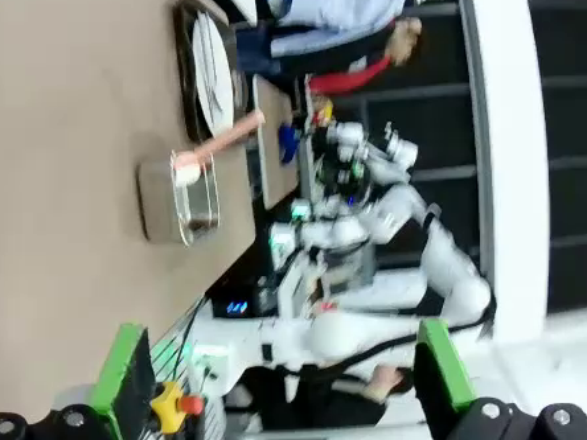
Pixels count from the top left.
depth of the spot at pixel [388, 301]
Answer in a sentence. The camera sees the spot at pixel [388, 301] at a depth of 14.3 ft.
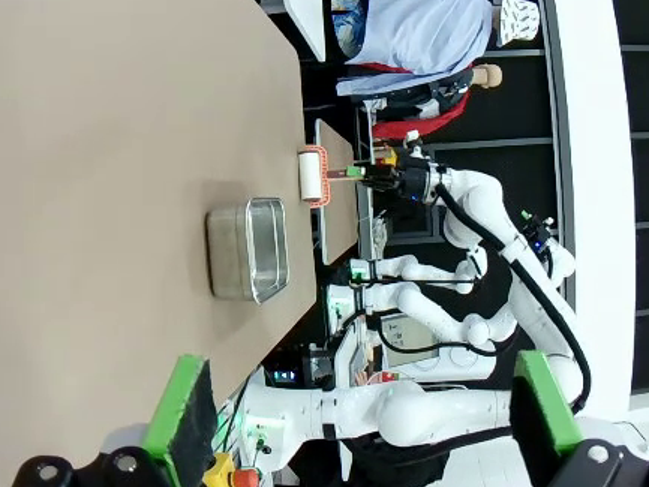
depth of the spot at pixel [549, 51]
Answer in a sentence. The camera sees the spot at pixel [549, 51] at a depth of 14.1 ft.
